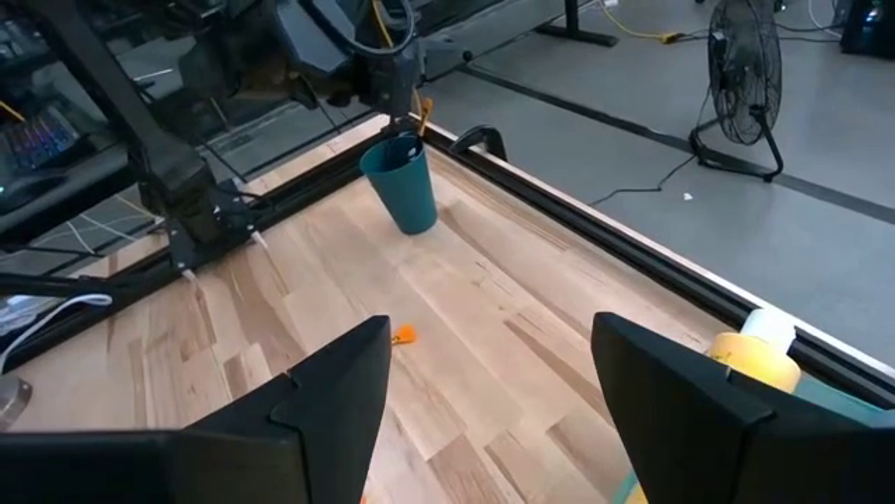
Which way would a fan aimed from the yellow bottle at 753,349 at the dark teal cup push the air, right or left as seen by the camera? left
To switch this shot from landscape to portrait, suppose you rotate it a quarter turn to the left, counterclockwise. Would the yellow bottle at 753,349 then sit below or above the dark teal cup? above
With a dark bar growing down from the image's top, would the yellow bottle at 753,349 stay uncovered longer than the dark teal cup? yes
